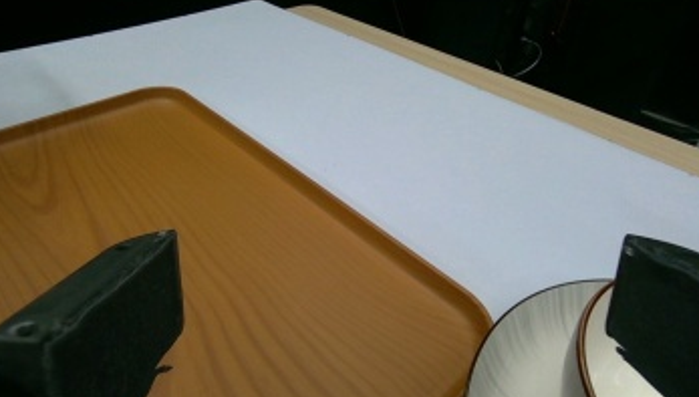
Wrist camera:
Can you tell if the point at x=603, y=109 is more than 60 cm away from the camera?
yes
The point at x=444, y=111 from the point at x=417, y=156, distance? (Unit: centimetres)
It's about 8.1 cm.
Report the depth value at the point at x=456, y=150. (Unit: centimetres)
36.2 cm from the camera.
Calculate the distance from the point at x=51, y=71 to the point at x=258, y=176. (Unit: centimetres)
Just about 31.5 cm.
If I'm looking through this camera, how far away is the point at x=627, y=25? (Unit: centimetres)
Its depth is about 141.9 cm.
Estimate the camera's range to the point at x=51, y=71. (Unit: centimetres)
I'd say 46.9 cm.
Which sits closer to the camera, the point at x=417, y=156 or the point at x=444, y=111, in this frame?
The point at x=417, y=156, by the look of it.
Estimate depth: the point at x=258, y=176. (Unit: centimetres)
Roughly 32.3 cm from the viewpoint.
